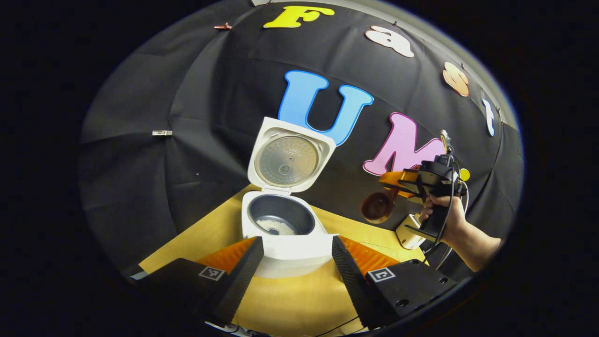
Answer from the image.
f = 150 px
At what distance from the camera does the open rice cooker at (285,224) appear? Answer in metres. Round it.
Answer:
0.51
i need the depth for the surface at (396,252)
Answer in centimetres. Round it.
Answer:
57
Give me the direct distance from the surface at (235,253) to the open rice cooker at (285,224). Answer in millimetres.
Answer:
427
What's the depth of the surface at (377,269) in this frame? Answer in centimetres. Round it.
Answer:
7
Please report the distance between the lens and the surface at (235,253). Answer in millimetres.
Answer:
101
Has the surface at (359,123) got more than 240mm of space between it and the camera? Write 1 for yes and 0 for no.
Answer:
1
